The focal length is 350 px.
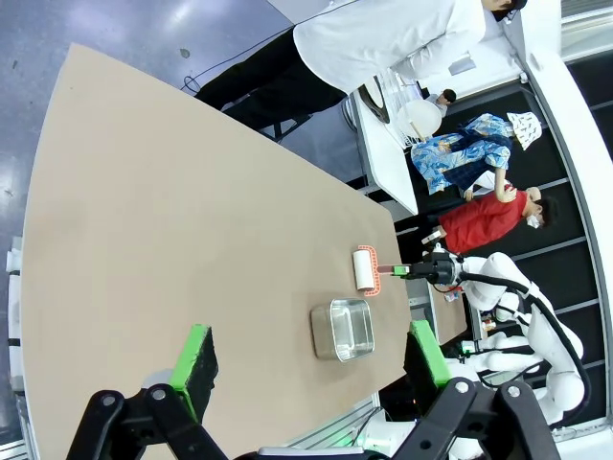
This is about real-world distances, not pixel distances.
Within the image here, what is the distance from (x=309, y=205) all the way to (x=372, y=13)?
27.23 inches

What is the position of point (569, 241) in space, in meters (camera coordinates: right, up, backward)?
(3.570, -0.078, -3.758)

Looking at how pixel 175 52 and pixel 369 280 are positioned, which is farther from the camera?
pixel 175 52

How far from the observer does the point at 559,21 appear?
288.3 centimetres

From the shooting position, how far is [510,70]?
3806 mm

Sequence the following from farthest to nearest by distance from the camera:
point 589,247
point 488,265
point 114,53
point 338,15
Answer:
point 589,247 > point 114,53 > point 338,15 > point 488,265

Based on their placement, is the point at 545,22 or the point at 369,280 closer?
the point at 369,280

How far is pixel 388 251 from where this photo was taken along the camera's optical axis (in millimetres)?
1167

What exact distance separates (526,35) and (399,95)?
2866 mm

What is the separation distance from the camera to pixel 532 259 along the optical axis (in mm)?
4084

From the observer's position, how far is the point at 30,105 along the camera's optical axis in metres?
0.925

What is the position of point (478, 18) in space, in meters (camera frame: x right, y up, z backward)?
(0.572, 0.717, -0.893)

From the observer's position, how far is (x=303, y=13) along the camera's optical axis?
2950mm

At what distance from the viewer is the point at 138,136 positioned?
43.9 cm

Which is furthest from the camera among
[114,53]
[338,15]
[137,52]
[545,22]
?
[545,22]

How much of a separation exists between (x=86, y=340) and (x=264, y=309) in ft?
1.023

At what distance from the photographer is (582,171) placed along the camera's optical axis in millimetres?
3460

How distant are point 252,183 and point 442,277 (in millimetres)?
587

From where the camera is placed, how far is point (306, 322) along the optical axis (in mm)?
665

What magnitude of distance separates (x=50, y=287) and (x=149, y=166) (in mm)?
222

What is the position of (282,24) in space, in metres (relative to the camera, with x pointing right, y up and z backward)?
(-0.227, 2.031, -2.929)

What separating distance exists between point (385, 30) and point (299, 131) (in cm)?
165.5

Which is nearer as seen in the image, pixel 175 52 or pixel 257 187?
pixel 257 187
